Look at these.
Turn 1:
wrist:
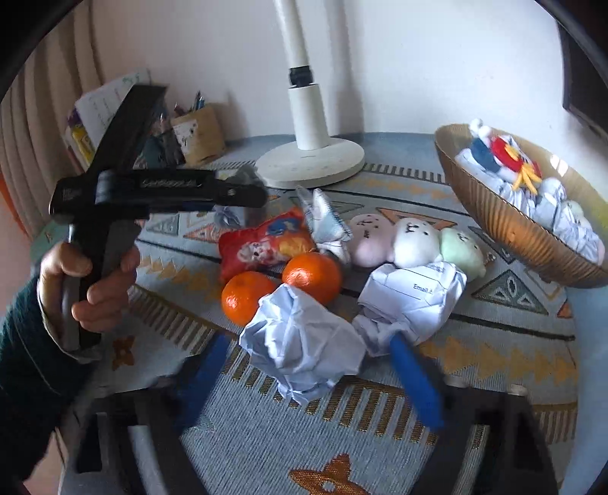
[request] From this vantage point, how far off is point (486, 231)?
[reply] approximately 156 millimeters
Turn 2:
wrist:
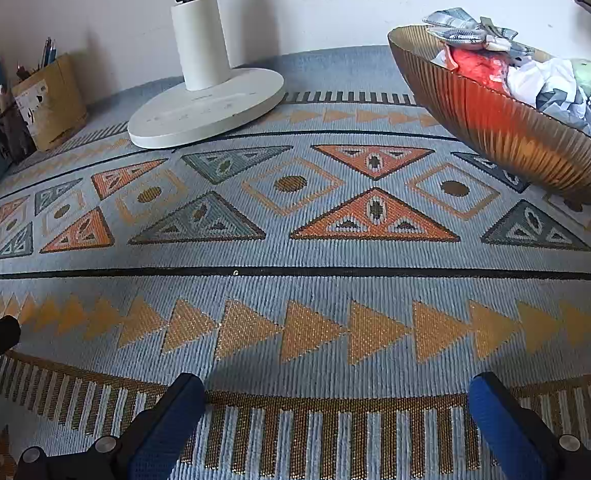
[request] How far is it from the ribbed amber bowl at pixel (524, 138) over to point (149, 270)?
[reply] approximately 203 millimeters
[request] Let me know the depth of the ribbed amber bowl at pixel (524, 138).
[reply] approximately 120 millimeters
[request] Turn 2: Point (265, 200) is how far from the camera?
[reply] approximately 179 millimeters
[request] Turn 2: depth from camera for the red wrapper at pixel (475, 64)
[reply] approximately 146 millimeters
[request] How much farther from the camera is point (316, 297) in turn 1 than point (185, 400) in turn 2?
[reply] 53 millimeters
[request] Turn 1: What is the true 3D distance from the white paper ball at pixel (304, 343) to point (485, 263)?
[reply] approximately 172 millimeters
